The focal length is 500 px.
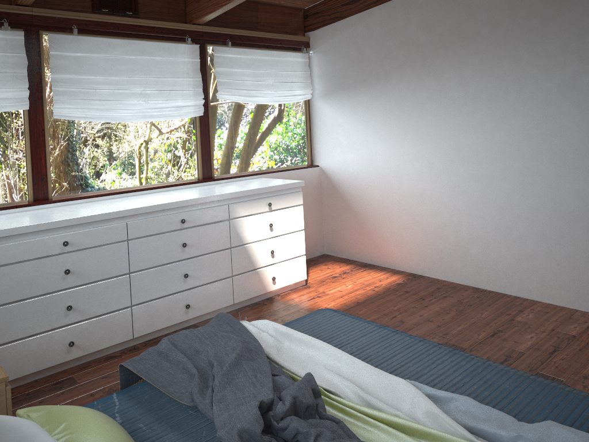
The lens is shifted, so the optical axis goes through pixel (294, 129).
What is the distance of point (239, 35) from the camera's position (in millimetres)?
4619

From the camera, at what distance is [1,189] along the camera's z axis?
3.34 meters

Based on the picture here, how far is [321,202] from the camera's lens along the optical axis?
5185 mm

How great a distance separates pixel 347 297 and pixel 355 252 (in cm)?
102

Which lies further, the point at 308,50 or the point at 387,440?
the point at 308,50

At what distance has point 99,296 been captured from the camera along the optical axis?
3047 mm

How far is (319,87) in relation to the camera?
16.9 ft

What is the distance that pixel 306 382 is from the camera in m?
1.66

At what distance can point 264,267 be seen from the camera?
3.92 metres

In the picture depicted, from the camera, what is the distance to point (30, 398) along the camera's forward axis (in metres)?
2.63

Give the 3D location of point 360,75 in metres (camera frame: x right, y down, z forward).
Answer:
(0.62, -0.51, 4.74)

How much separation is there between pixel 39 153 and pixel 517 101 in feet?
11.3

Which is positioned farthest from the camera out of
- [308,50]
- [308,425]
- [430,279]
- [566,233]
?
[308,50]

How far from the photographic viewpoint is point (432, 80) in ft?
13.7

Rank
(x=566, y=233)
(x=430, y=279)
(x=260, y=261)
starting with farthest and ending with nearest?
(x=430, y=279) > (x=260, y=261) > (x=566, y=233)

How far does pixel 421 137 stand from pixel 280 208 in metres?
1.34

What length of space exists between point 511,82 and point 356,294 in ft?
6.54

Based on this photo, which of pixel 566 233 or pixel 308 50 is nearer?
pixel 566 233

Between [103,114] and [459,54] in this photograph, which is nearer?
[103,114]

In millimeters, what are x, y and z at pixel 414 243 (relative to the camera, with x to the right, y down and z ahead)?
(1047, 989, 4382)

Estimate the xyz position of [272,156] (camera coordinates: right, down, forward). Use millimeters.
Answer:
(-217, 258, 4922)

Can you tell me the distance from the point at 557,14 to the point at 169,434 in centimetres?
335

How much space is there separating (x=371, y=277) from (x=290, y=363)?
2.33 metres
